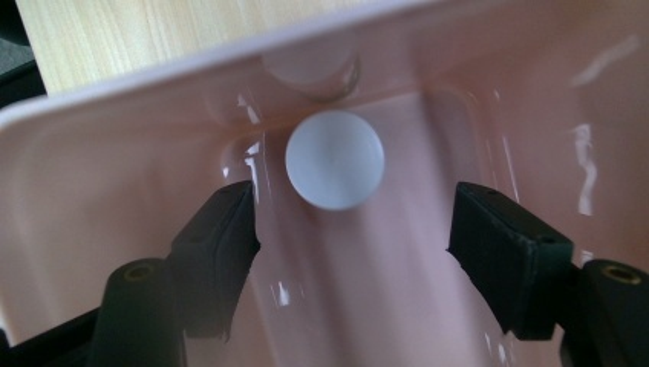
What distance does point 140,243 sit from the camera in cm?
12.8

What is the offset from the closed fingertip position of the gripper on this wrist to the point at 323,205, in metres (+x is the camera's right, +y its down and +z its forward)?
(-0.009, 0.003, 0.024)

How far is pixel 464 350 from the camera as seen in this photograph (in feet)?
0.637

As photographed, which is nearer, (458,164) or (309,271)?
(458,164)

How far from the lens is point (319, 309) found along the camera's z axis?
20.4 centimetres

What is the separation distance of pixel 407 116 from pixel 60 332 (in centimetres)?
16.5

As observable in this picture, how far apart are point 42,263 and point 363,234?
5.66 inches

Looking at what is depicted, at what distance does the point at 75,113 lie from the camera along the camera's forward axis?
7.7 cm

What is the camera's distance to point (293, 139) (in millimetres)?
134

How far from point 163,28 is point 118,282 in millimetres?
182

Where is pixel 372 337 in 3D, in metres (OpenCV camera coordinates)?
(0.030, 0.094, 0.202)

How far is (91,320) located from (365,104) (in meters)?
0.155

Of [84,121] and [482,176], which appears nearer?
[84,121]

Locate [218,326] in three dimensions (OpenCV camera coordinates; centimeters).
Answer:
(-2.3, 3.1, 7.2)

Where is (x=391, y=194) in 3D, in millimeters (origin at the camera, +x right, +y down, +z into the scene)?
(38, 7, 188)

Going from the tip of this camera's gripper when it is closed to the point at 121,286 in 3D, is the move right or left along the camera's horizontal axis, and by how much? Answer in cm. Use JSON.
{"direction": "left", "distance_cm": 4.6}

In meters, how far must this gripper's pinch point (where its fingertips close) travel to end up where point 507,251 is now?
0.051

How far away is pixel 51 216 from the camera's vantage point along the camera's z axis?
0.309 ft

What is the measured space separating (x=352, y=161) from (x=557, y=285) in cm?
8.0

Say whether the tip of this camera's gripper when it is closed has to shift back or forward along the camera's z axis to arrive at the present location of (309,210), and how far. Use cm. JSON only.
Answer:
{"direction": "forward", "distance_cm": 8.4}

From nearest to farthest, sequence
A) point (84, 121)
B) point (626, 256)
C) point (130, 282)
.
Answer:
point (130, 282)
point (84, 121)
point (626, 256)

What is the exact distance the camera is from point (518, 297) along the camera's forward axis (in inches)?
2.79

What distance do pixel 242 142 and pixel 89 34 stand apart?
11.8cm

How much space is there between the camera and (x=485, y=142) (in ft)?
0.577

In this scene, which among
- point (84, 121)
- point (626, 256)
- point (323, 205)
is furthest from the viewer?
point (626, 256)

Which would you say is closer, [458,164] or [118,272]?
[118,272]

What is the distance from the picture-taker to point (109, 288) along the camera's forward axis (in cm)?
6.0
